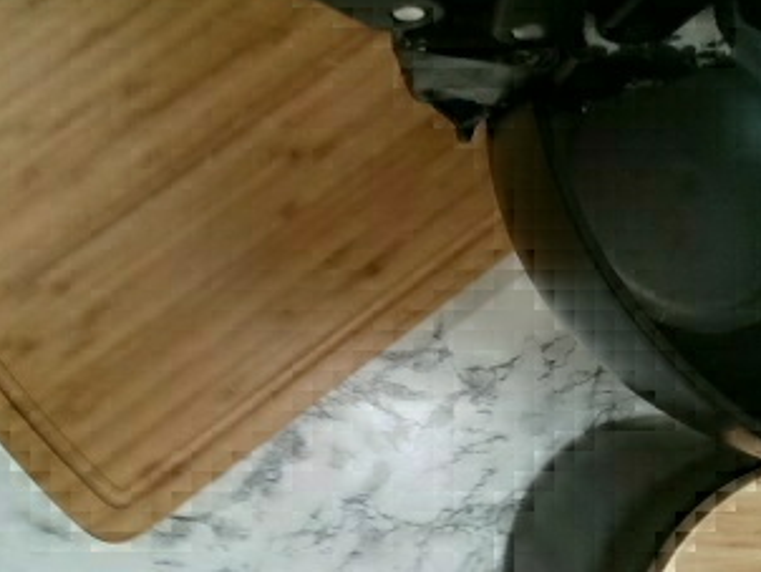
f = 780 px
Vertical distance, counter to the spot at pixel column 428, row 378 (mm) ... 0
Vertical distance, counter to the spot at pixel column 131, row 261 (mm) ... 16
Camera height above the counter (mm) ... 409
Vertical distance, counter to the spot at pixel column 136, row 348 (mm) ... 17
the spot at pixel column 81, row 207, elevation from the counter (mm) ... 15
